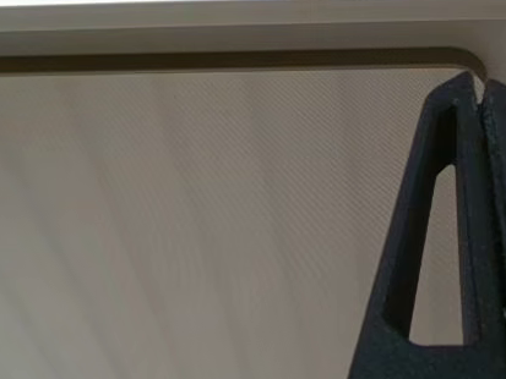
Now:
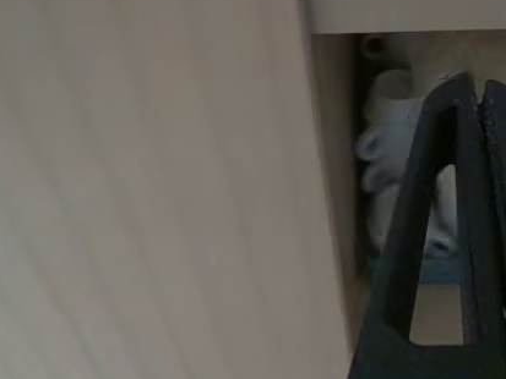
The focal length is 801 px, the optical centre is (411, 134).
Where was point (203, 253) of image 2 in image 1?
[317, 373]
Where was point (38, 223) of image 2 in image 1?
[131, 344]
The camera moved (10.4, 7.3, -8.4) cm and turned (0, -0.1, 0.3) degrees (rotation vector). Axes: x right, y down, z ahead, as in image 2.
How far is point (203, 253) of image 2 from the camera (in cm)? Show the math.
Same point in image 1: (317, 373)
Lens distortion: small
Without the rotation = (317, 373) rotated by (0, 0.1, -0.3) degrees = (320, 373)
Shift in y = 373 − 253 = 120 px
Pixels from centre = 373 − 134 = 239 px
Depth = (focal length × move down − pixels from centre × move ahead) ÷ shift = (801 × 7.3 − 239 × (-8.4)) ÷ 120 = (5847.3 − (-2007.6)) ÷ 120 = 7854.9 ÷ 120 = 65.5 cm
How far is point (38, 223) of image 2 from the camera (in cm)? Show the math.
Same point in image 1: (131, 344)
Lens distortion: small
Without the rotation = (131, 344) rotated by (0, 0.1, -0.3) degrees = (134, 345)
Shift in y = 345 − 223 = 122 px
Pixels from centre = 345 − 134 = 211 px
Depth = (focal length × move down − pixels from centre × move ahead) ÷ shift = (801 × 7.3 − 211 × (-8.4)) ÷ 122 = (5847.3 − (-1772.4)) ÷ 122 = 7619.7 ÷ 122 = 62.5 cm
